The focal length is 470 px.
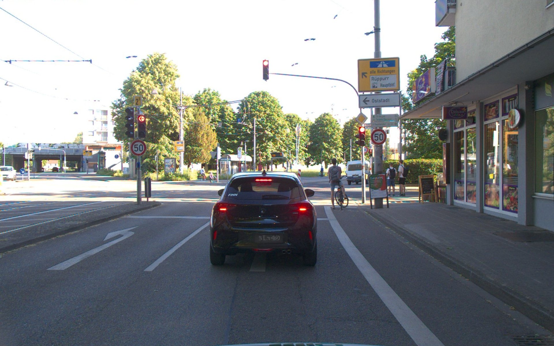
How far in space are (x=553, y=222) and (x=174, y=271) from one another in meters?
7.95

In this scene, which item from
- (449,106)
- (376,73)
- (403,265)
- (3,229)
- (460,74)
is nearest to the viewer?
(403,265)

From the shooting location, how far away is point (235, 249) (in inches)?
271

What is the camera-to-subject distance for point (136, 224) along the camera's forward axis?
12.4 meters

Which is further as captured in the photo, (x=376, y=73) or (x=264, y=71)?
(x=264, y=71)

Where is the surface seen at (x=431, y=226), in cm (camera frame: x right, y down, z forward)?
(354, 127, 1099)

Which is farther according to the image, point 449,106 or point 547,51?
point 449,106

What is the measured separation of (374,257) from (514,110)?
560 centimetres

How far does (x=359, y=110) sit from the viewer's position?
67.6 feet

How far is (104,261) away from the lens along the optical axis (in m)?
7.50

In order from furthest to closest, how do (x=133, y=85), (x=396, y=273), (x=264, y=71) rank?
(x=133, y=85), (x=264, y=71), (x=396, y=273)

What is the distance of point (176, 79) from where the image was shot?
193ft

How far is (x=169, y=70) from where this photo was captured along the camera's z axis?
5945 centimetres

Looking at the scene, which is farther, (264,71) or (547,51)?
(264,71)

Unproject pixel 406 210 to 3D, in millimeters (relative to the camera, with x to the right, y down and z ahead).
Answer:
(4107, 1256, 15308)

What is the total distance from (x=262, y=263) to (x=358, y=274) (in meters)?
1.47

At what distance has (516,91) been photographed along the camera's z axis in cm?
1154

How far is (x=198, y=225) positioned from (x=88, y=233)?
275 centimetres

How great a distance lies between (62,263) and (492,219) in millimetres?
10073

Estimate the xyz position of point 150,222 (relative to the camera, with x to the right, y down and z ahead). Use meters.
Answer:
(-3.56, 1.37, 12.68)

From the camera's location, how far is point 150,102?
56.3 metres

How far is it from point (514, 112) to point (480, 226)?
2752mm

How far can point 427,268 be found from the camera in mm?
7309
